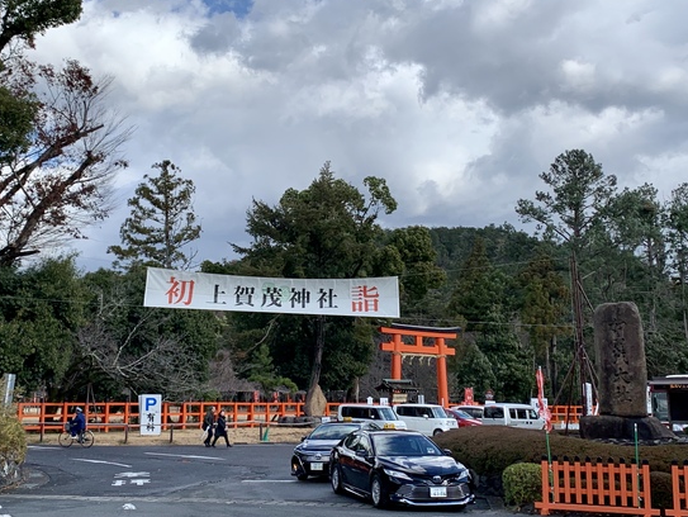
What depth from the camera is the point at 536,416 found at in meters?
37.2

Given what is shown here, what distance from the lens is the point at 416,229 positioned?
55.9m

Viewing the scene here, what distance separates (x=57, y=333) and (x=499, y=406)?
18.0 meters

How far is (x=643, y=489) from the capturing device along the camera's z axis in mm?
14824

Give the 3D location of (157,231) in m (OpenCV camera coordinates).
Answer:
(-15.25, -2.23, 70.24)

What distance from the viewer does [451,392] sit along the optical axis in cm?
6164

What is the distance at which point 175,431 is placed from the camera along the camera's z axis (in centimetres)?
3940

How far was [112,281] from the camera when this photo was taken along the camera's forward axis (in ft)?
146

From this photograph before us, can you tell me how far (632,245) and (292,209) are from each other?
101ft

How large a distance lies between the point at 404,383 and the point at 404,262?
41.6 ft

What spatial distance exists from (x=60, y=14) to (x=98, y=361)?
19.0 m

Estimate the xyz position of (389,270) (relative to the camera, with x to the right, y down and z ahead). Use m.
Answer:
(2.74, 0.73, 52.90)

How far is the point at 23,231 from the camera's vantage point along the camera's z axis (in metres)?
31.2

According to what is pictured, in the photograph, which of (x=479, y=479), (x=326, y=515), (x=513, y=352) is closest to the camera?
(x=326, y=515)

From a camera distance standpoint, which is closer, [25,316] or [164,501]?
[164,501]

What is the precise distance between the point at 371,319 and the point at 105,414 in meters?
20.3

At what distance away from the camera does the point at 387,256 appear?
5298 centimetres

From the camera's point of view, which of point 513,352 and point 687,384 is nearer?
point 687,384

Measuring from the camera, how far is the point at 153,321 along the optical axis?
4321 centimetres

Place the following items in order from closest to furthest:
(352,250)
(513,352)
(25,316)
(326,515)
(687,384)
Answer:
(326,515)
(25,316)
(687,384)
(352,250)
(513,352)

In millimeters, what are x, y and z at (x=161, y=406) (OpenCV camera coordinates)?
(-8183, 6622, 38540)

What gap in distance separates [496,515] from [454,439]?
4.32 meters

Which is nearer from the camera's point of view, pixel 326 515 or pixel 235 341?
pixel 326 515
